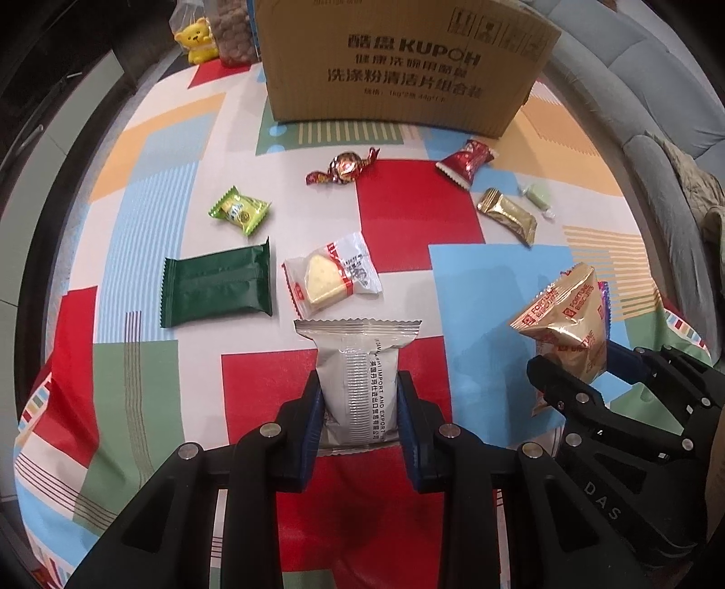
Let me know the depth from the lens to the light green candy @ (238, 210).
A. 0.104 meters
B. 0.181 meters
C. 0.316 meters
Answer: B. 0.181 meters
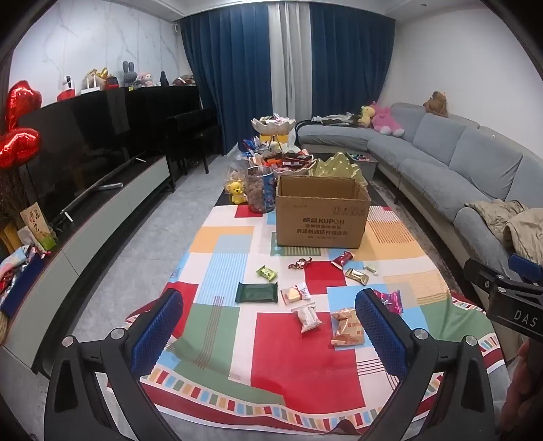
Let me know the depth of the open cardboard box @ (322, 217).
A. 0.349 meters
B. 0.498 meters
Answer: B. 0.498 meters
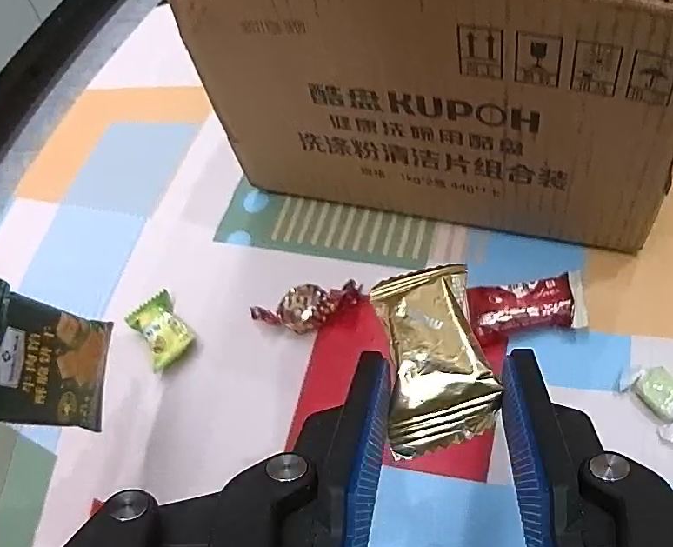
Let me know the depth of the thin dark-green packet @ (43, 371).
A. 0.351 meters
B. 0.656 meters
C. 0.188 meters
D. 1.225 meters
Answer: C. 0.188 meters
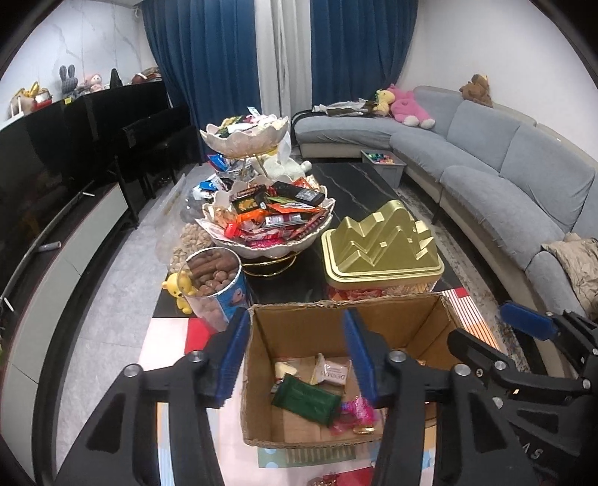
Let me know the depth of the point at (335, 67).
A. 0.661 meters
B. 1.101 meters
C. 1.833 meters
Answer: C. 1.833 meters
